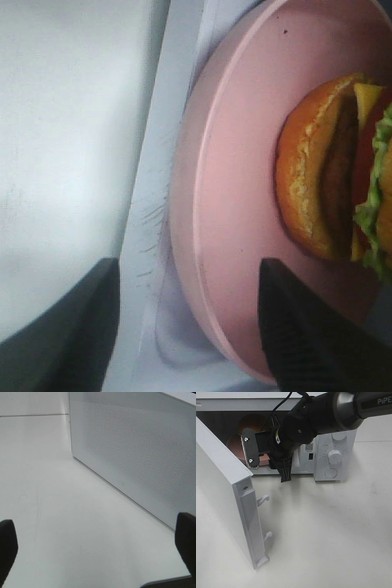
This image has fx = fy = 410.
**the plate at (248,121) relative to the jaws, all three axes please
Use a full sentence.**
I can touch the plate at (248,121) with my fingertips by moving 3.2 cm to the right, 2.4 cm up and 10.9 cm forward.

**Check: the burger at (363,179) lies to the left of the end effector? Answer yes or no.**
no

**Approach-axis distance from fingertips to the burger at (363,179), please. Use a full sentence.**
Looking down the gripper's axis, the fingertips are behind the burger at (363,179) by 8.8 cm.

